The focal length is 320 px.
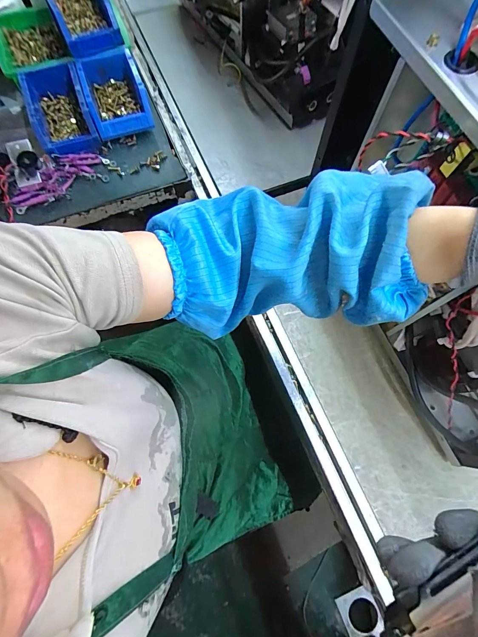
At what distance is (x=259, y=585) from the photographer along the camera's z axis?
3.378 feet

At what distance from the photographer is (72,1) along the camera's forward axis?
0.635m

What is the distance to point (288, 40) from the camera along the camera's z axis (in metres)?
0.643

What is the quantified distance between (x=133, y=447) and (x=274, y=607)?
3.697 ft

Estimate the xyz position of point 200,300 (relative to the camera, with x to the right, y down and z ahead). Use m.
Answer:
(-0.031, -0.015, 0.258)

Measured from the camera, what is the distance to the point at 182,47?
0.828m

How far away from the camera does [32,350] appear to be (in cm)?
18.9

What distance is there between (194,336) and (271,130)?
0.507 meters

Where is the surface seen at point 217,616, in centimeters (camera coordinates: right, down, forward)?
(-6.6, 94.1, 101.1)

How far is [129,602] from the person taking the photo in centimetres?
20.3

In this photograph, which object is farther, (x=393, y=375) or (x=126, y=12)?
(x=126, y=12)

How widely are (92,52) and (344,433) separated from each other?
0.822 m

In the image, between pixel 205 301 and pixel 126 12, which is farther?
pixel 126 12

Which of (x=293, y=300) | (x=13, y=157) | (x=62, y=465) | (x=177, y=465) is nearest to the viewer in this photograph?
(x=62, y=465)

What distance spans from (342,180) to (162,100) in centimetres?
64.6

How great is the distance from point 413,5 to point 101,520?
537 millimetres

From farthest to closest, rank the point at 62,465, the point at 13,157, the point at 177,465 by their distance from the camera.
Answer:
the point at 13,157 → the point at 177,465 → the point at 62,465

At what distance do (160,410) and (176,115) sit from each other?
0.670 meters

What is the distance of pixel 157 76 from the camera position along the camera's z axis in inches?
27.89

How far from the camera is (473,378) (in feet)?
1.400

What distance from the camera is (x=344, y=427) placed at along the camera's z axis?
493 millimetres

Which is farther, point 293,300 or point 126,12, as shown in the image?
point 126,12

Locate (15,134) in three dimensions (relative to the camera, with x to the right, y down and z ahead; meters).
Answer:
(-0.419, -0.345, 0.602)
